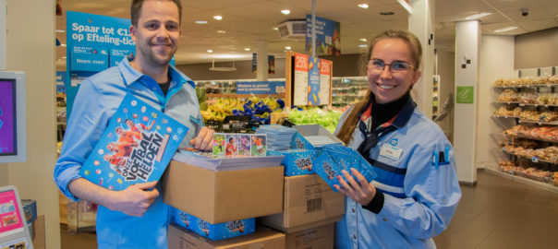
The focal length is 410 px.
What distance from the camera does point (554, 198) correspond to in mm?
7332

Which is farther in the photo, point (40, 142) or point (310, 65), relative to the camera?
point (310, 65)

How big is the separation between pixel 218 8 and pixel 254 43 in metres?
5.30

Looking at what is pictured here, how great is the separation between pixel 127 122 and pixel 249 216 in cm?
52

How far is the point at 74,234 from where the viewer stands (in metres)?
4.89

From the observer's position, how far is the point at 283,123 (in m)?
2.42

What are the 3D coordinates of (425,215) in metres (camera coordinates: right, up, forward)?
(0.50, -0.31, 1.38)

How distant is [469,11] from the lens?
7949 millimetres

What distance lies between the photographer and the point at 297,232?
1363 mm

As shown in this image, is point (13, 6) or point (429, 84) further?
point (429, 84)

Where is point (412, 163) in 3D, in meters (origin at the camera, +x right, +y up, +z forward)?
(0.46, -0.14, 1.41)

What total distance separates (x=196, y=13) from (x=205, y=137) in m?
7.56

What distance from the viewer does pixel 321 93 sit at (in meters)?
5.93

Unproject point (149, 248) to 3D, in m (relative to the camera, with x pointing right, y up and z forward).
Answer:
(-0.48, -0.46, 1.51)

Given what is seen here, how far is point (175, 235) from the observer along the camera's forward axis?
139cm

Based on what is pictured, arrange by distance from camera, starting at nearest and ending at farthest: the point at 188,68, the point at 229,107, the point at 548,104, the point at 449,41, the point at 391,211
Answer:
the point at 391,211 < the point at 229,107 < the point at 548,104 < the point at 449,41 < the point at 188,68

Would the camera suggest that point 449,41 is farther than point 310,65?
Yes

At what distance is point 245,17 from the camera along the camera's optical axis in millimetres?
9133

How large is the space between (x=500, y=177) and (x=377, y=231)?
30.6 feet

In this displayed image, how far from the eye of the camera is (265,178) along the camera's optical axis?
1.26 m

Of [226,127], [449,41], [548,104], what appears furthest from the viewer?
[449,41]

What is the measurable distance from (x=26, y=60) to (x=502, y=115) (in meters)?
10.0

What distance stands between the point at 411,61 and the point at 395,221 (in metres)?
0.59
